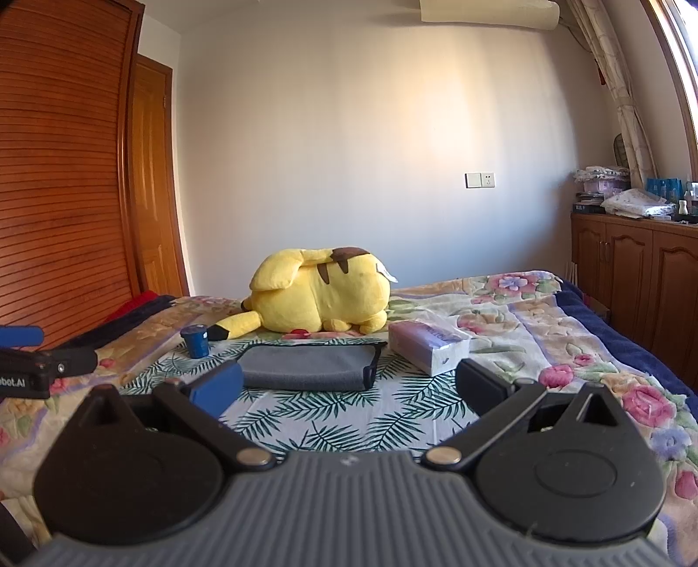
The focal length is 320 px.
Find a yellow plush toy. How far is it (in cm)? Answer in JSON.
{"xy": [340, 288], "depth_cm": 83.3}
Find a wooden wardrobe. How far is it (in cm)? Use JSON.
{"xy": [73, 262], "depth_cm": 72.0}
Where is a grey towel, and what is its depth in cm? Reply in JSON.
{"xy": [265, 361], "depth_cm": 63.4}
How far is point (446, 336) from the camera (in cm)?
55.2
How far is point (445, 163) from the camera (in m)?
1.659
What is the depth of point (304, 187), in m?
1.822
